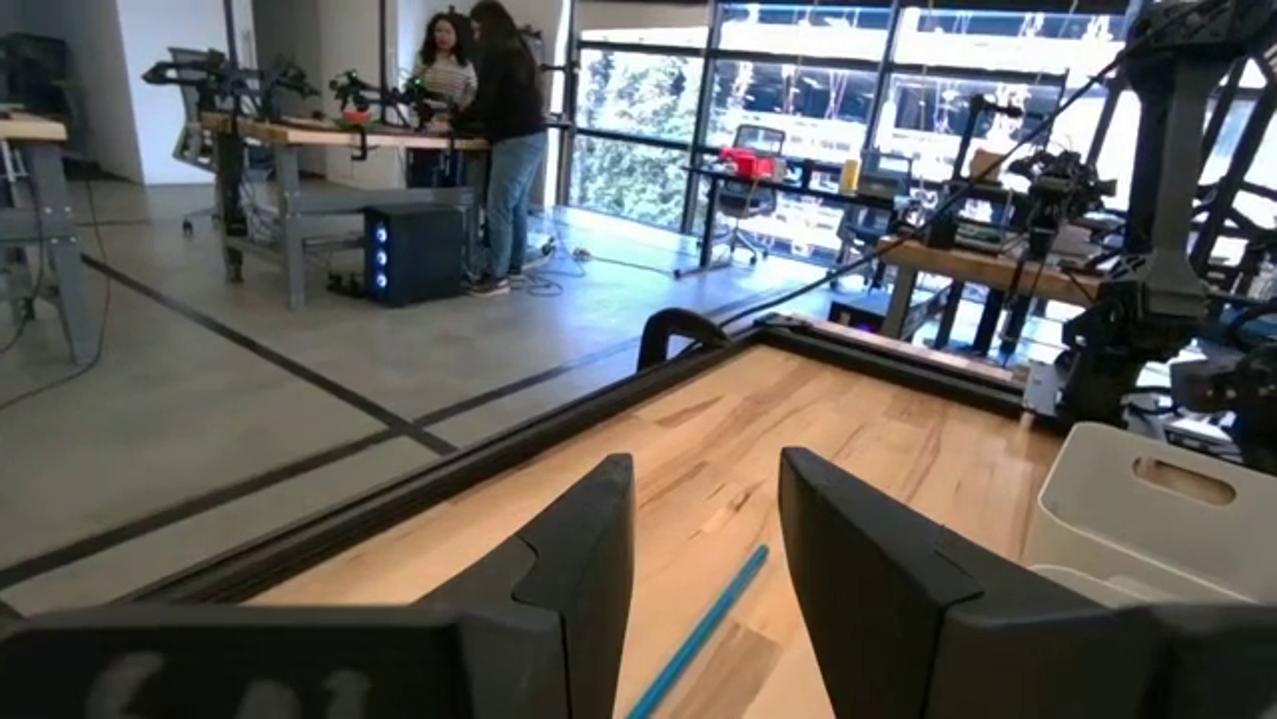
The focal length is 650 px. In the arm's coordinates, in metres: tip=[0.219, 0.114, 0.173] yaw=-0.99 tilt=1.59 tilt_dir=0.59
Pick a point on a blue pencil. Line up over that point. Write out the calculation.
Blue pencil: pixel (711, 620)
Where the gripper would land: below the picture
Gap right in the picture: about 0.051 m
Gap up in the picture: about 0.187 m
Picture right, in the arm's axes = (cos(yaw), sin(yaw)) = (cos(-0.99), sin(-0.99)) = (0.549, -0.836)
Picture up, in the arm's axes = (-sin(yaw), cos(yaw)) = (0.836, 0.549)
Move = gap right * picture right + gap up * picture up = 0.051 * (0.549, -0.836) + 0.187 * (0.836, 0.549) = (0.184, 0.060) m
New position = tip + move = (0.219, 0.114) + (0.184, 0.060) = (0.403, 0.174) m
Length of the move = sqrt(0.184^2 + 0.060^2) = 0.194 m
Lined up already (within 0.02 m)? 0.194 >= 0.02, so no
